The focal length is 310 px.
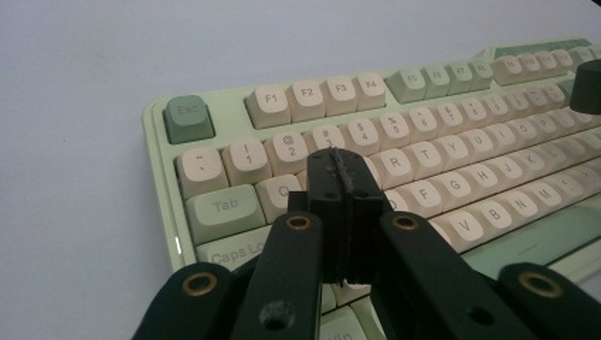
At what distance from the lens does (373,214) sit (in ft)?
0.26

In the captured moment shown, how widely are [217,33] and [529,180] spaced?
0.22 m

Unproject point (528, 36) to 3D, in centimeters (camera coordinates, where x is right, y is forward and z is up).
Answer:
(24.4, 32.8, 14.4)

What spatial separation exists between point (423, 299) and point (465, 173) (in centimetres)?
11.7

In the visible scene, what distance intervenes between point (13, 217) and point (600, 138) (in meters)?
0.32

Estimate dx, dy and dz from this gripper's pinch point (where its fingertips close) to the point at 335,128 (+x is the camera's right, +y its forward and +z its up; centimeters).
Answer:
(0.6, 3.3, 2.2)

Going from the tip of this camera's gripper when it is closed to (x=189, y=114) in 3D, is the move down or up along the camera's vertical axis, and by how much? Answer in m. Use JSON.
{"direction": "up", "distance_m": 0.026}

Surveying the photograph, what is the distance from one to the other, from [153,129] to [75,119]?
6.5cm

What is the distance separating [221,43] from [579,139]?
241mm

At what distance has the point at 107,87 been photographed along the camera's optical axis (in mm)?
181

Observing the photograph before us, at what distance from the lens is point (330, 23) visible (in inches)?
10.52

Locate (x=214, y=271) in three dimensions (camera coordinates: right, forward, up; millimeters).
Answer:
(-17, 61, -20)

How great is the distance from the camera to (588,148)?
0.597 feet

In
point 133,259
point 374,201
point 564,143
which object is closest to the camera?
point 374,201

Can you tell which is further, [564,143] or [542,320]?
[564,143]

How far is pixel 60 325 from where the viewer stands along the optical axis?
0.370 ft

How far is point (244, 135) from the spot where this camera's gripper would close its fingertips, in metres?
0.05

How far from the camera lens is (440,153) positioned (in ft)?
0.51

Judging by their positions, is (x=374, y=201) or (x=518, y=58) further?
(x=518, y=58)

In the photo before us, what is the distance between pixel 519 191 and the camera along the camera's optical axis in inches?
5.97

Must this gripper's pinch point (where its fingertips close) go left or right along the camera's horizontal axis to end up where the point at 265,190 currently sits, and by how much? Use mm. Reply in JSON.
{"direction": "left", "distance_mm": 24}

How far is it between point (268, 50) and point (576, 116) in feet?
0.69

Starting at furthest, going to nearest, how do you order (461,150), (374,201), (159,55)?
1. (159,55)
2. (461,150)
3. (374,201)

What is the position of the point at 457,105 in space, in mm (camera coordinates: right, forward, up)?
(89, 173, 37)

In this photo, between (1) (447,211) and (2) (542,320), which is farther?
(1) (447,211)

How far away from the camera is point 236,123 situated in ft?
0.47

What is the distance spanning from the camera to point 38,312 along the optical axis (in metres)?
0.11
